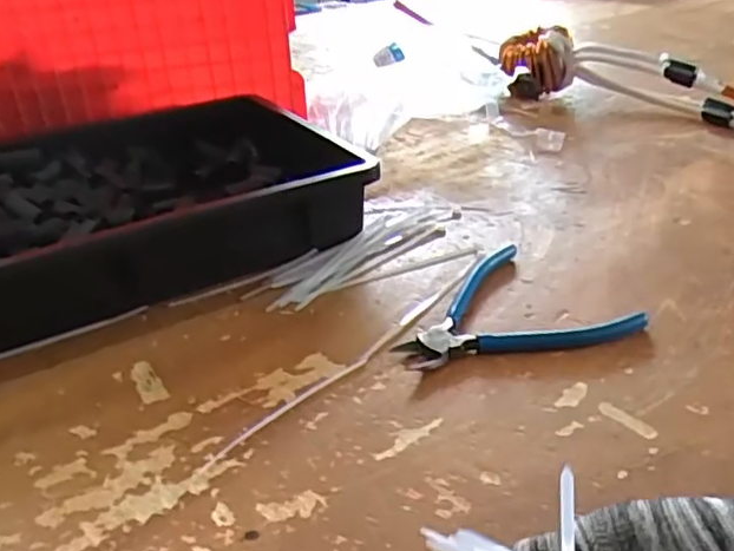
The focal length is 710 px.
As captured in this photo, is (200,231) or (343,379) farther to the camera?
(200,231)

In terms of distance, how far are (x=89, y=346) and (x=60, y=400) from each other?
5.1cm

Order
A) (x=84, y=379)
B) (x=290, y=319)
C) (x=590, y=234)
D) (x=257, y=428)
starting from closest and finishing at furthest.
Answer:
(x=257, y=428) → (x=84, y=379) → (x=290, y=319) → (x=590, y=234)

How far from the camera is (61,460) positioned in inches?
14.15

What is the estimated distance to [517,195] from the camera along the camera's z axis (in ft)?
1.975

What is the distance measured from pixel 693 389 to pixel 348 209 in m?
0.264

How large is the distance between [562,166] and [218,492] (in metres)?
0.445

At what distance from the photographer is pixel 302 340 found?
43.6cm

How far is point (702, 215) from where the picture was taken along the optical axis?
546mm

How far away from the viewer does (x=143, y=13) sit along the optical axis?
2.076 ft

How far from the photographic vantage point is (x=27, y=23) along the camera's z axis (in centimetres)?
61.5

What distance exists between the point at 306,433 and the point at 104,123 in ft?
1.318

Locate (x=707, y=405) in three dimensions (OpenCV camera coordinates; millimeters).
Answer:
(177, 68, 364)

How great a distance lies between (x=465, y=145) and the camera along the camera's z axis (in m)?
0.715

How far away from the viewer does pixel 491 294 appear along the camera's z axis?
473 mm

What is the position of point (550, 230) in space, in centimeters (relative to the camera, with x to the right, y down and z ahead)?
(14.2, -3.5, 54.4)

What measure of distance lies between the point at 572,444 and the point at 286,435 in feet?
0.476

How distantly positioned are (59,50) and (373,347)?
42.1cm

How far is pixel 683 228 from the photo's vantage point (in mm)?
533

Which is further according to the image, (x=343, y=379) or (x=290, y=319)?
(x=290, y=319)

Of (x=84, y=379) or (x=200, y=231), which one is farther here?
(x=200, y=231)

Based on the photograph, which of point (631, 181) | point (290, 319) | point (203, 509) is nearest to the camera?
point (203, 509)

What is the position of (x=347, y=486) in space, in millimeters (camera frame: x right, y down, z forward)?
(-9, 100, 333)
